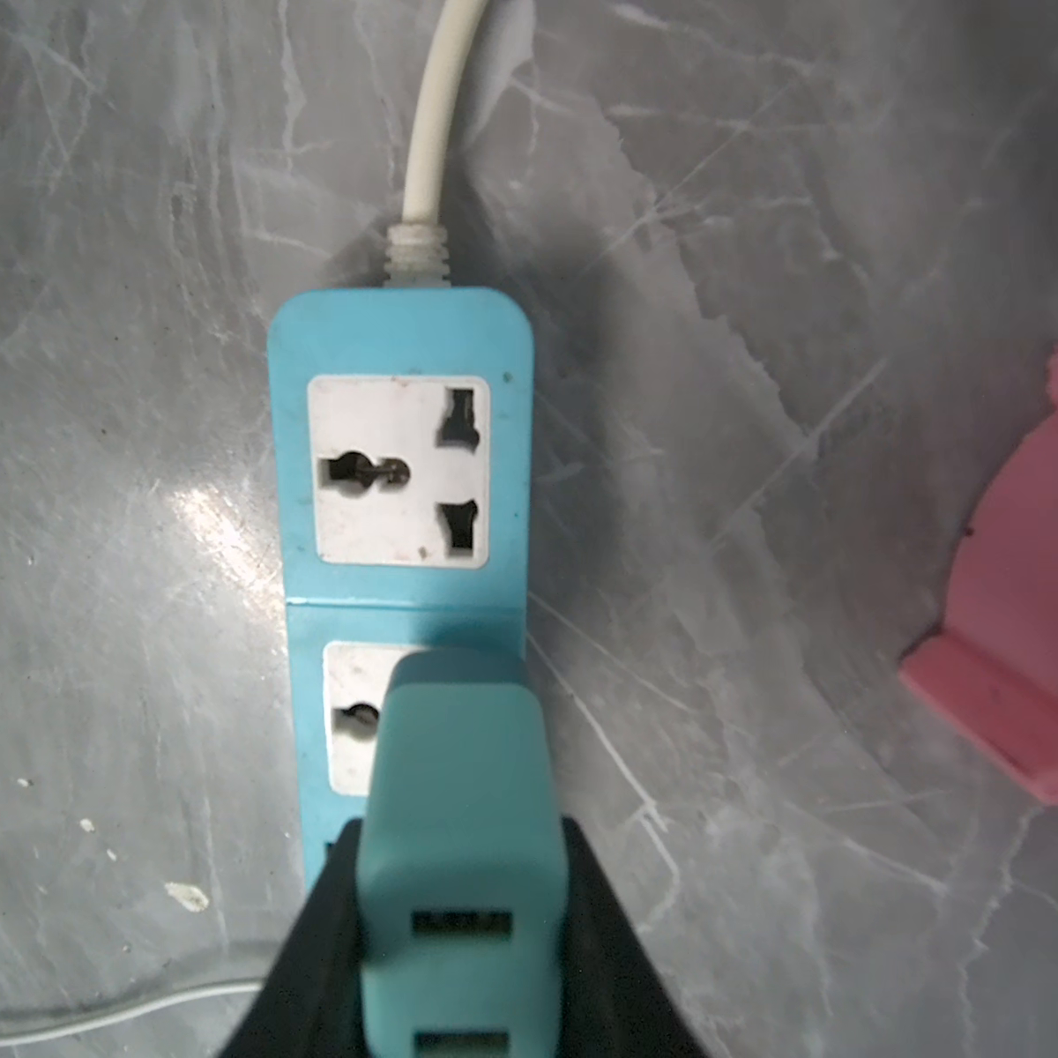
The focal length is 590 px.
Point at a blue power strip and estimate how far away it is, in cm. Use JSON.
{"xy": [443, 332], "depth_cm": 10.1}
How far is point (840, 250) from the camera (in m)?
0.12
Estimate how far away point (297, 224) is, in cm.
13.0
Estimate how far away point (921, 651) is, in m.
0.13
